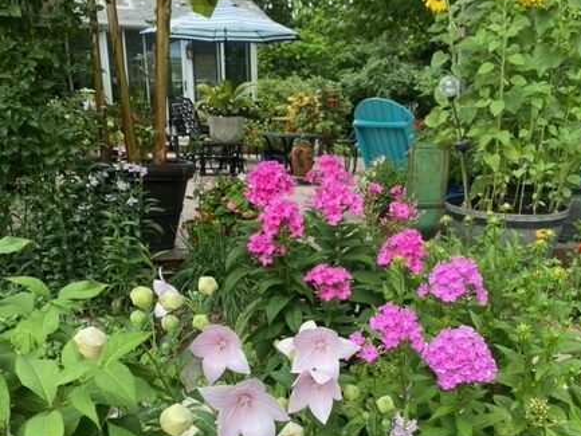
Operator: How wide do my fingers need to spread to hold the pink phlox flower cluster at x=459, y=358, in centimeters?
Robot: 11.0 cm
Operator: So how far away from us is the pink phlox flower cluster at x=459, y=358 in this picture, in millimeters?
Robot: 1568 mm
